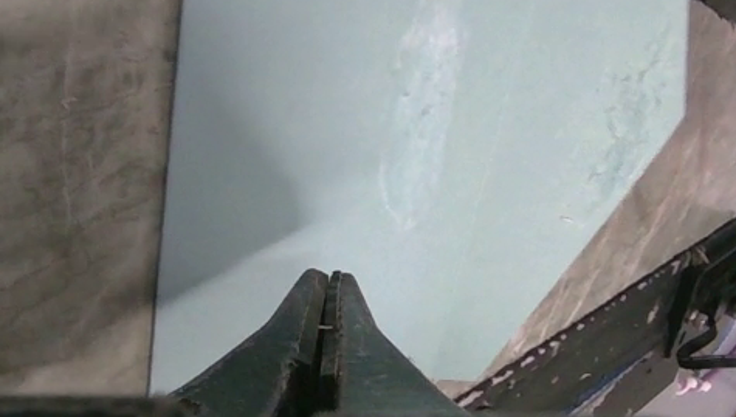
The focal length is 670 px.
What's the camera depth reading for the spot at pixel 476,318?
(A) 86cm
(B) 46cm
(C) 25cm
C
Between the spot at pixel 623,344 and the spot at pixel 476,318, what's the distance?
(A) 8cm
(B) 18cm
B
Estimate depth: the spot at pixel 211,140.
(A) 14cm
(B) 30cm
A
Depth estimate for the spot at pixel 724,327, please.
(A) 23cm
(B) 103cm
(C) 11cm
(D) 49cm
D
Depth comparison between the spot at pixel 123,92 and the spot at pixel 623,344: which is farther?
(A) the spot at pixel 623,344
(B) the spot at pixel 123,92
A
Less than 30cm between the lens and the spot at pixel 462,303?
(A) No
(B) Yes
B
